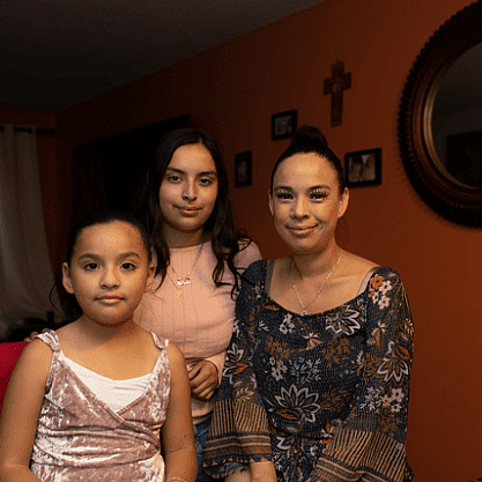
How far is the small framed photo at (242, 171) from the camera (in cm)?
411.7
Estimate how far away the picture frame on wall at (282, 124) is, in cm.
375.8
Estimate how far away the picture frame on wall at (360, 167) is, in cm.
325.4
